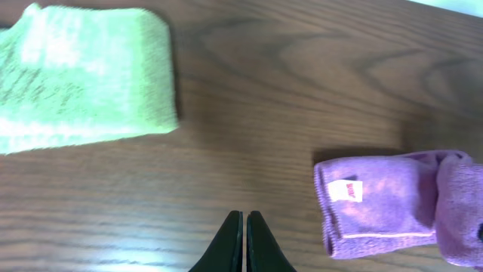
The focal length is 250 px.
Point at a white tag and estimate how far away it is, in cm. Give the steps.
Location: (344, 189)
Edge pixels: (328, 190), (362, 191)
Size in the image = sqrt((362 - 328)**2 + (191 - 190)**2) = 34 px
True size ~ 3.7 cm
Depth = focal length * true size / size in the image = 250 * 3.7 / 34 = 27.2 cm
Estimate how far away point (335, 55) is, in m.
0.29
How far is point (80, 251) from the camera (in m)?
0.21
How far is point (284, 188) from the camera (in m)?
0.26
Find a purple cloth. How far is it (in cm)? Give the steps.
Location: (401, 201)
Edge pixels: (398, 156), (398, 248)
Size in the image = 248 - 156 = 92 px
True size ~ 10.1 cm
Depth = focal length * true size / size in the image = 250 * 10.1 / 92 = 27.4 cm
